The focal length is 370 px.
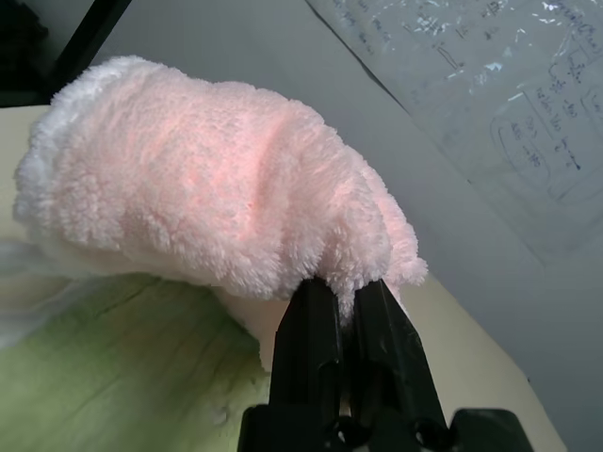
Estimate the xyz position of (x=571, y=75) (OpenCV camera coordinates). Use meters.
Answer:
(0.686, -0.396, 0.934)

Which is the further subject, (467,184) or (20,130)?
(467,184)

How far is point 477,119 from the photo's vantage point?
1.000 m

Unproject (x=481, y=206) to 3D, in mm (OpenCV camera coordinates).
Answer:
(536, -73, 1099)

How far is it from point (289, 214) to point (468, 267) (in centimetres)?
122.1

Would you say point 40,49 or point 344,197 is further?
point 40,49

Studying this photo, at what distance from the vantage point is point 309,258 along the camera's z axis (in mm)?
97

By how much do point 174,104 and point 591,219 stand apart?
1.311m

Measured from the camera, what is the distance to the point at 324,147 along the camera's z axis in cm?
11.1

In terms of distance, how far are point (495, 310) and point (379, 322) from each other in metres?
1.350

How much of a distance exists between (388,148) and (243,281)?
1035 mm

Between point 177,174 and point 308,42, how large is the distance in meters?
1.029

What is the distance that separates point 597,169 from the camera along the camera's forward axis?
3.328 ft

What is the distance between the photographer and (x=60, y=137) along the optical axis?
0.324 ft

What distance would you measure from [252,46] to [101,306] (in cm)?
103.0

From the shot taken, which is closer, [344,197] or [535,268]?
[344,197]

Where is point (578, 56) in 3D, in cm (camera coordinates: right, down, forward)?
(68.9, -43.5, 91.7)

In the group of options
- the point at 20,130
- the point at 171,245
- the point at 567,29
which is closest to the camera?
the point at 171,245

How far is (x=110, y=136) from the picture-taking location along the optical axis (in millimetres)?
98

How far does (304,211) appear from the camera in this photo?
0.100 metres

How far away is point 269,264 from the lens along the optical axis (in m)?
0.098

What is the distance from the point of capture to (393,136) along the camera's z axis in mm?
1047

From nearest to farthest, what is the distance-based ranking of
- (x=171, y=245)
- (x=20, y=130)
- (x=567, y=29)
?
1. (x=171, y=245)
2. (x=20, y=130)
3. (x=567, y=29)
